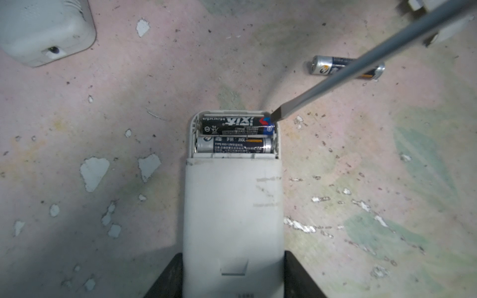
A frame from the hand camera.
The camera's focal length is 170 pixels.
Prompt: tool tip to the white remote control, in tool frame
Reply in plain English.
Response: 0.0 inches right, 1.2 inches up and 0.2 inches forward, relative to the hand.

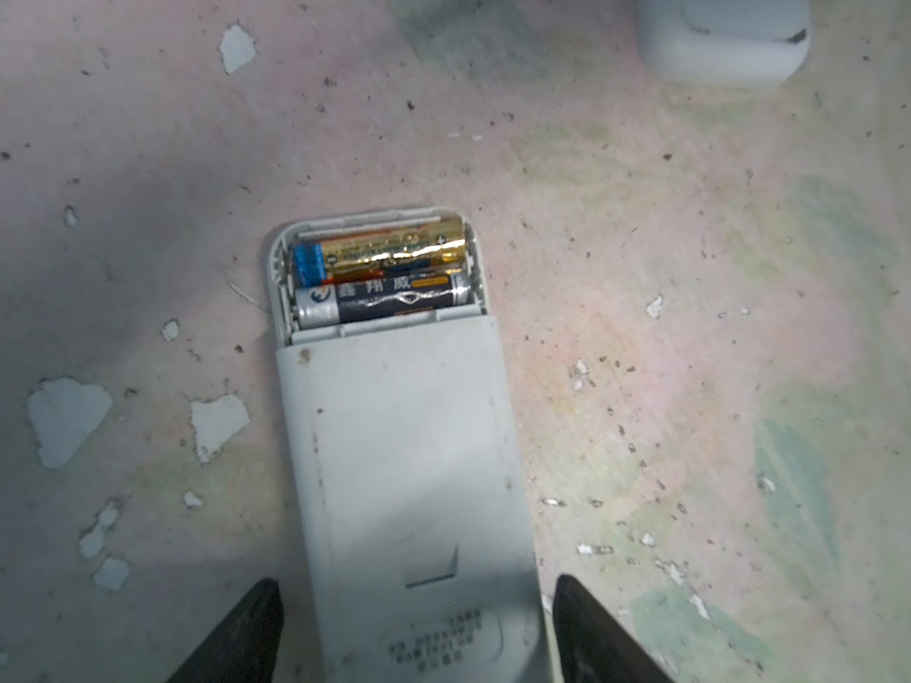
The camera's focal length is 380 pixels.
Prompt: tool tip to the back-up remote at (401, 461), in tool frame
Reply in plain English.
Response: 0.1 inches left, 1.2 inches up and 0.4 inches forward, relative to the hand.

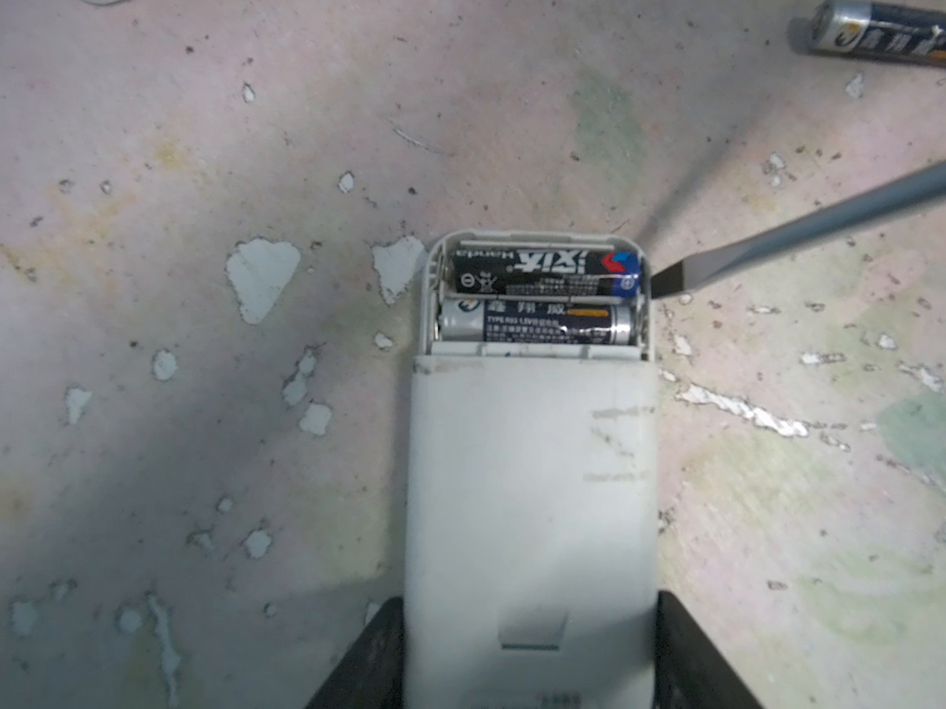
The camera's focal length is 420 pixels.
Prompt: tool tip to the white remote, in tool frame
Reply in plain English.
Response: 0.0 inches right, 1.2 inches up and 0.2 inches forward, relative to the hand.

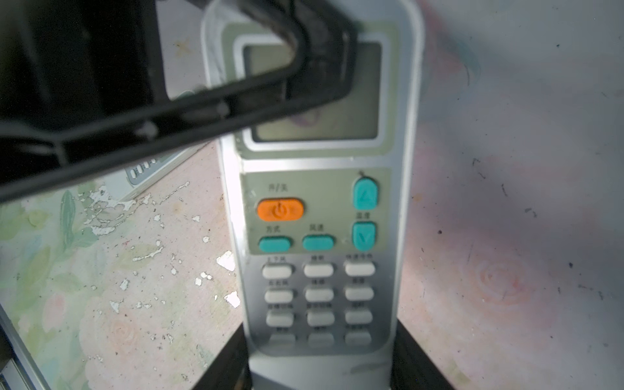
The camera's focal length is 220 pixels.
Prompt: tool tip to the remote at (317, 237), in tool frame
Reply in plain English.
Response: 0.0 inches right, 2.0 inches up and 0.3 inches back, relative to the hand.

